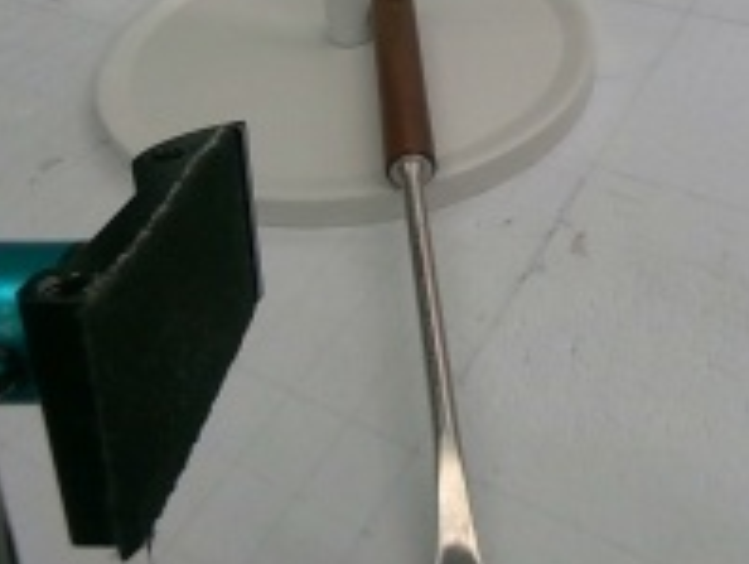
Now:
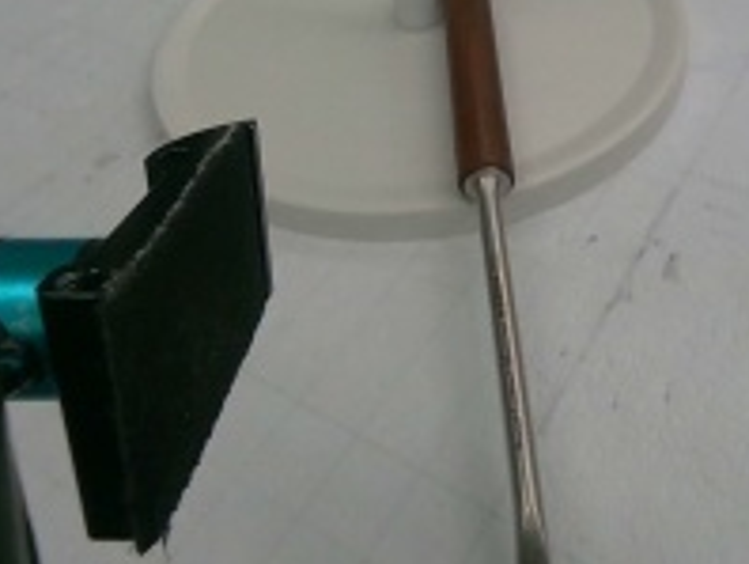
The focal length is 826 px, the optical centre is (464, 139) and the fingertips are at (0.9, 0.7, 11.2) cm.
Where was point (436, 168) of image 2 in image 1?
[365, 161]
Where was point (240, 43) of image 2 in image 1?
[182, 59]
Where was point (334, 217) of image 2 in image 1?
[269, 205]
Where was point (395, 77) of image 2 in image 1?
[328, 85]
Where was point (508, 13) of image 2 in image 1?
[432, 30]
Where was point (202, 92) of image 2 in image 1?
[146, 102]
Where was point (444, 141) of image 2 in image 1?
[373, 138]
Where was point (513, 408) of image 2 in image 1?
[435, 363]
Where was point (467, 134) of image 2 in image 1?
[393, 128]
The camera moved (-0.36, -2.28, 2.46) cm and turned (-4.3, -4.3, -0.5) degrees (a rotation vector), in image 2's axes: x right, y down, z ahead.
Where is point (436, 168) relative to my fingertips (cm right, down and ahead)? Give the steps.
In image 1: (365, 161)
Lens distortion: small
Corrected for the turn = (365, 161) rotated by (4.3, 4.3, 0.5) degrees = (427, 98)
Parallax in y = 98 - 168 = -70 px
Pixels from centre = 98 - 139 = -41 px
Depth = (focal length · move down - pixels from centre · move ahead) / parallax = (826 · (-2.28) - (-41) · 2.46) / (-70) = (-1883.28 - (-100.86)) / (-70) = -1782.42 / (-70) = 25.5 cm
Right of the camera = (x - centre x) · depth / focal length = (436 - 464) · 25.5 / 826 = -0.9 cm
Down from the camera = (y - centre y) · depth / focal length = (168 - 139) · 25.5 / 826 = 0.9 cm
From the fingertips = (right, down, depth) - fingertips = (-0.9, 0.9, 25.5) - (0.9, 0.7, 11.2) = (-1.8, 0.2, 14.3) cm
Would the fingertips close on that exact spot? no
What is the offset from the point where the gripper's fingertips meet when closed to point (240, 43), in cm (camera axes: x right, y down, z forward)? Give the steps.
In image 1: (182, 59)
Lens distortion: small
Corrected for the turn = (182, 59) rotated by (4.3, 4.3, 0.5) degrees = (248, -4)
Parallax in y = -4 - 43 = -47 px
Pixels from centre = -4 - 139 = -143 px
Depth = (focal length · move down - pixels from centre · move ahead) / parallax = (826 · (-2.28) - (-143) · 2.46) / (-47) = (-1883.28 - (-351.78)) / (-47) = -1531.5 / (-47) = 32.6 cm
Right of the camera = (x - centre x) · depth / focal length = (240 - 464) · 32.6 / 826 = -8.8 cm
Down from the camera = (y - centre y) · depth / focal length = (43 - 139) · 32.6 / 826 = -3.8 cm
From the fingertips = (right, down, depth) - fingertips = (-8.8, -3.8, 32.6) - (0.9, 0.7, 11.2) = (-9.7, -4.5, 21.4) cm
Would the fingertips close on that exact spot? no
